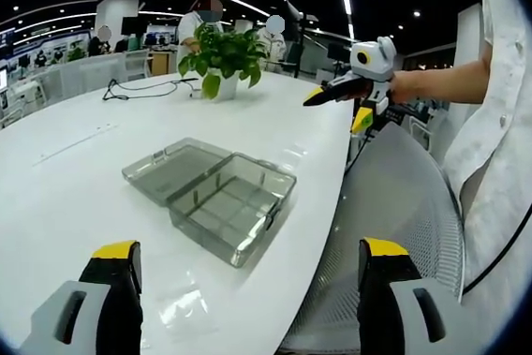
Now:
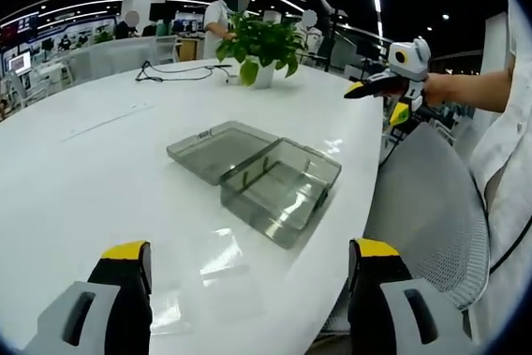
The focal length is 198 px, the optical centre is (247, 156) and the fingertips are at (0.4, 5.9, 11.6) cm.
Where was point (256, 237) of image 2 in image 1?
[205, 256]
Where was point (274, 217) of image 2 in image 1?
[226, 236]
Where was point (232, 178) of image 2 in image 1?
[181, 198]
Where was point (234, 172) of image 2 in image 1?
[183, 192]
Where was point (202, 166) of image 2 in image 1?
[154, 187]
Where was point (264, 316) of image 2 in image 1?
[217, 334]
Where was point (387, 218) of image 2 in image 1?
[351, 229]
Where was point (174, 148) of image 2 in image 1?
[129, 170]
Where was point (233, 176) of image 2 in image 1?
[182, 196]
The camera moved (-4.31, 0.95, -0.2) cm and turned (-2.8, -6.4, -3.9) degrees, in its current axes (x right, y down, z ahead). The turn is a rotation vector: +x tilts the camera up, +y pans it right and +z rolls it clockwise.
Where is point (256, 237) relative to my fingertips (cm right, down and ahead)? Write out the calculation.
In image 1: (205, 256)
Lens distortion: too large to triangulate
Estimated depth ≈ 22.4 cm
Right of the camera ≈ 1.0 cm
Down from the camera ≈ 9.8 cm
Offset = (right, down, depth) - fingertips = (1.0, 9.8, 22.4) - (0.4, 5.9, 11.6) = (0.6, 3.9, 10.8) cm
Between the fingers? no
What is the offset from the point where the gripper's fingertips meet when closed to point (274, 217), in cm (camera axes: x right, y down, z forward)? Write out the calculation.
In image 1: (226, 236)
Lens distortion: too large to triangulate
Estimated depth ≈ 19.9 cm
Right of the camera ≈ 2.8 cm
Down from the camera ≈ 6.4 cm
Offset = (right, down, depth) - fingertips = (2.8, 6.4, 19.9) - (0.4, 5.9, 11.6) = (2.4, 0.5, 8.3) cm
Between the fingers? no
